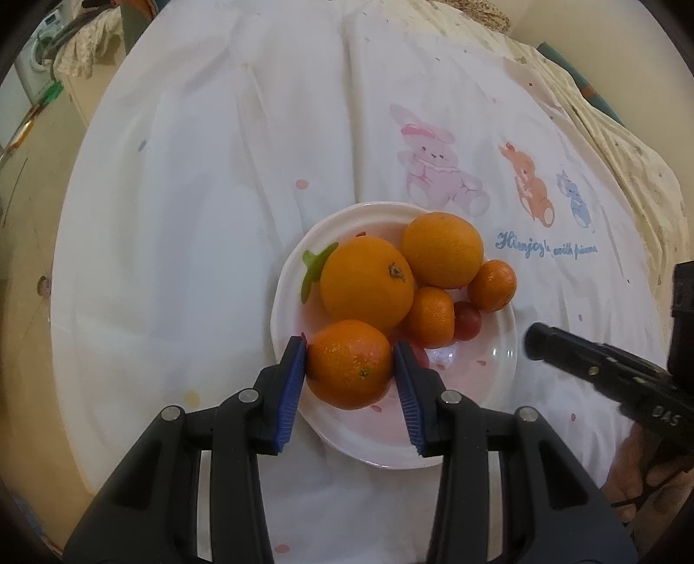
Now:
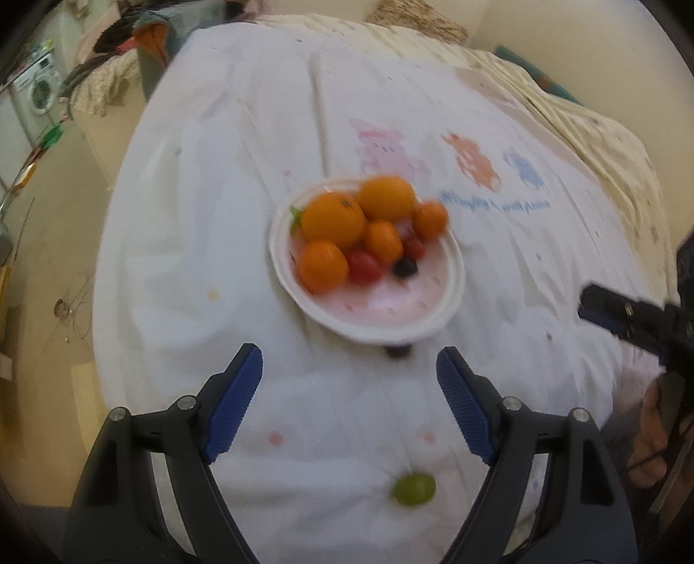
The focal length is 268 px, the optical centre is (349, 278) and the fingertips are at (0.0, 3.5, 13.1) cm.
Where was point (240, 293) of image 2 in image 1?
[228, 393]
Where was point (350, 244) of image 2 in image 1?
[391, 326]
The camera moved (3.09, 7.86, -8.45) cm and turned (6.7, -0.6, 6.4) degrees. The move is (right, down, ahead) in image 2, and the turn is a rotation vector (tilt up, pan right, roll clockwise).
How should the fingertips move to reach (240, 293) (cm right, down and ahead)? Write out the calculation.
Same point in image 1: (228, 393)
Lens distortion: too large to triangulate
Depth: about 20.7 cm
Right of the camera: about -8.9 cm
Down from the camera: about 1.2 cm
From the fingertips = (right, down, depth) - fingertips = (-8.9, 1.2, 20.7) - (0.0, 3.5, 13.1) = (-8.9, -2.3, 7.6) cm
Would closing now pinch that exact spot? no
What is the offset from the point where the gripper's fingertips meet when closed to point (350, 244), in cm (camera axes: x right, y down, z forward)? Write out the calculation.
Same point in image 1: (391, 326)
Lens distortion: small
Without the rotation = (391, 326) rotated by (-6.7, 0.6, -6.4) degrees = (402, 354)
Shift in y = 354 - 244 = 110 px
Pixels from centre = 354 - 278 = 76 px
Depth = (focal length * move down - pixels from centre * move ahead) / shift = (268 * 7.86 - 76 * (-8.45)) / 110 = (2106.48 - (-642.2)) / 110 = 2748.68 / 110 = 25.0 cm
Right of the camera = (x - centre x) * depth / focal length = (350 - 349) * 25.0 / 268 = 0.1 cm
Down from the camera = (y - centre y) * depth / focal length = (244 - 278) * 25.0 / 268 = -3.2 cm
From the fingertips = (right, down, depth) - fingertips = (0.1, -3.2, 25.0) - (0.0, 3.5, 13.1) = (0.1, -6.7, 11.9) cm
Would closing now pinch that exact spot? no
